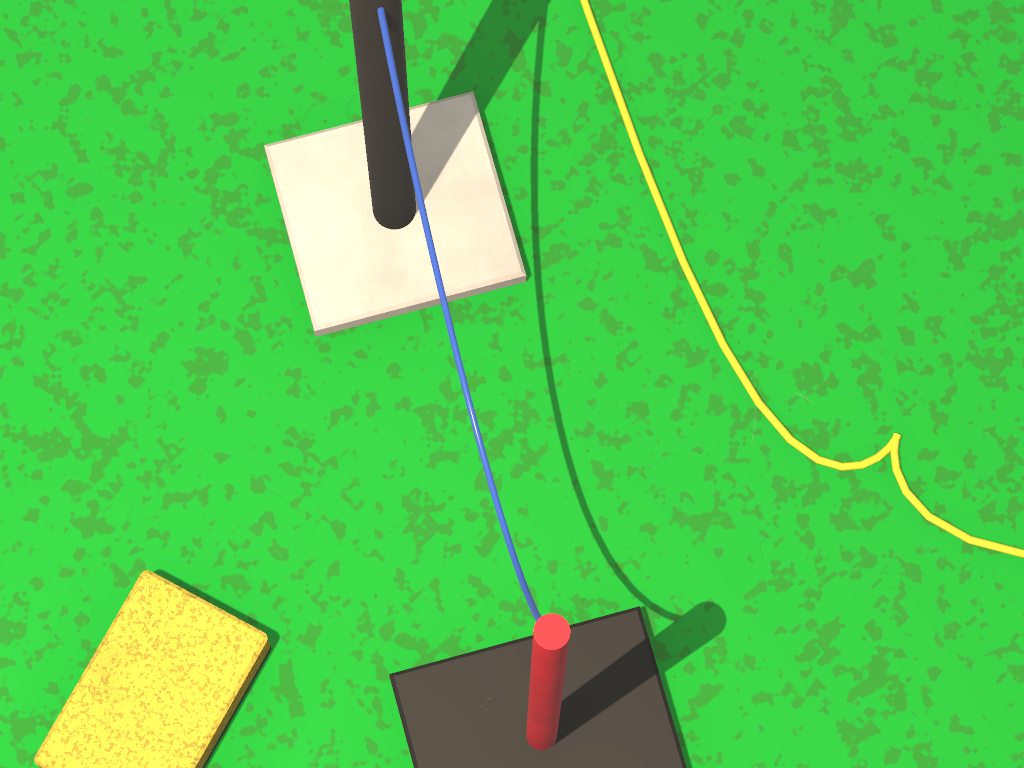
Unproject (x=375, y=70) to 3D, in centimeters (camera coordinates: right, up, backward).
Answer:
(-6.0, 13.7, -144.2)

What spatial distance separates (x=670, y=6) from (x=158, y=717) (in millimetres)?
454

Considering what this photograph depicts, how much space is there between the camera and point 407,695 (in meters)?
1.606

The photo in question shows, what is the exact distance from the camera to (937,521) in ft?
5.384

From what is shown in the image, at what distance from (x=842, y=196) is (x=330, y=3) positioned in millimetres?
283

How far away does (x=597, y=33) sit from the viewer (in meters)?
1.705

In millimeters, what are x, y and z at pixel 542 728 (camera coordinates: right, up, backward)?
(14, -160, -1533)

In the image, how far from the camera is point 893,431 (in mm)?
1657

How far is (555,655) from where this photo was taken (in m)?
1.347

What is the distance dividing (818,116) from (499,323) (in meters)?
0.198

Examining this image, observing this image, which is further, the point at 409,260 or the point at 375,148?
the point at 409,260

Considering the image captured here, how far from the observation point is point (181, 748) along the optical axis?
62.35 inches

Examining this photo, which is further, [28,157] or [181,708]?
[28,157]

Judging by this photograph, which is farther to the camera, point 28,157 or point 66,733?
point 28,157

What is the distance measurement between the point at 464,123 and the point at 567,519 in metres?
0.210

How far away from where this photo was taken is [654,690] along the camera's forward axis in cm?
160.8

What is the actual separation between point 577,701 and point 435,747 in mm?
72

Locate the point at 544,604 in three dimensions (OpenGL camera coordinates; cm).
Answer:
(1.6, -10.9, -163.3)

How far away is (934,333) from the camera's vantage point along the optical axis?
167.0cm

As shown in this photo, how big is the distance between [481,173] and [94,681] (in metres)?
0.322

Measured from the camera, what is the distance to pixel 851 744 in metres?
1.617
